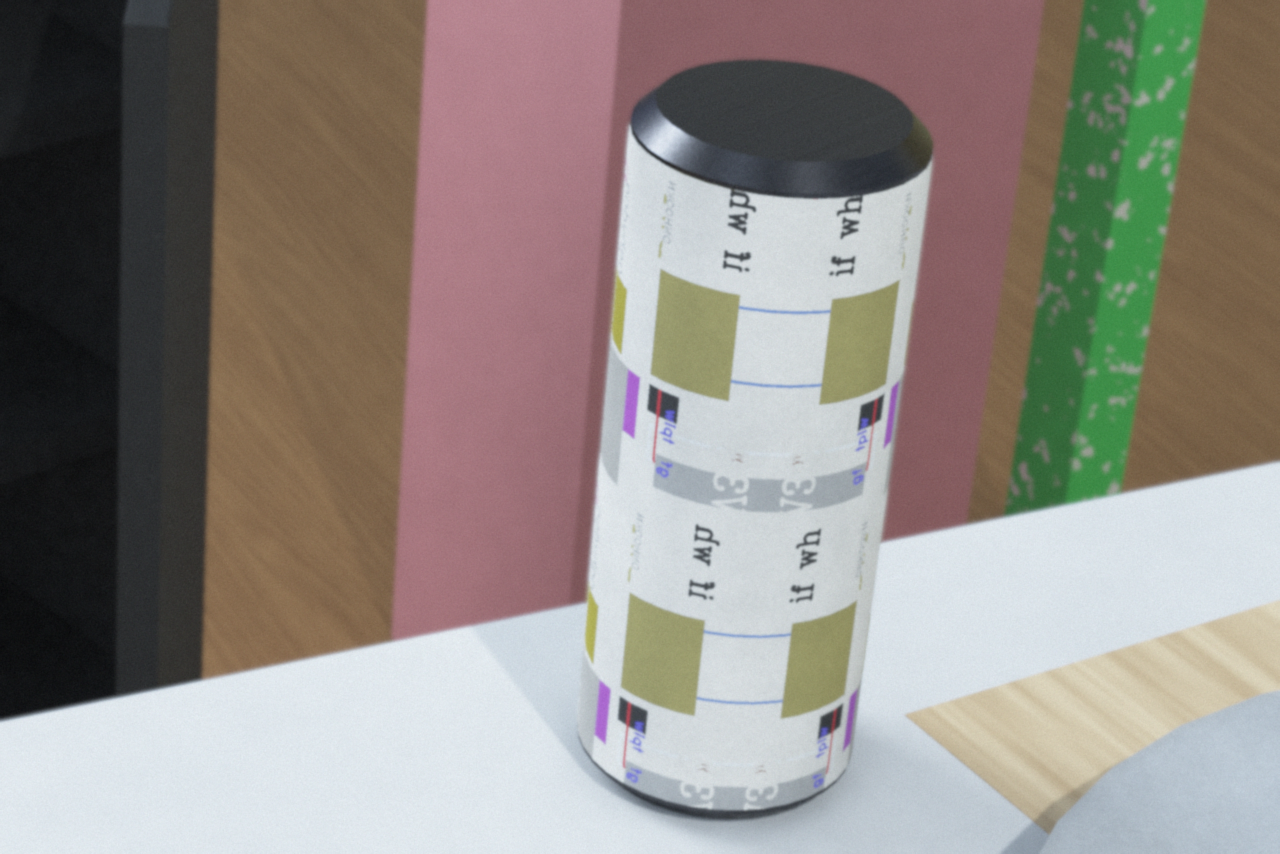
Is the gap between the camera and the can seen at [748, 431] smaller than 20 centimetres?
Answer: no
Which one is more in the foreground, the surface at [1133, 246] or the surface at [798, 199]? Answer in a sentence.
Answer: Of the surface at [1133, 246] and the surface at [798, 199], the camera is closer to the surface at [798, 199].
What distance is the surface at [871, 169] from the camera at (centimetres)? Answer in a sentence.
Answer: The z-distance from the camera to the surface at [871, 169] is 56 centimetres.
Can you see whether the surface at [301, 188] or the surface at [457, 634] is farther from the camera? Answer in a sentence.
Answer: Checking the surface at [301, 188] against the surface at [457, 634], the farther from the camera turns out to be the surface at [301, 188].
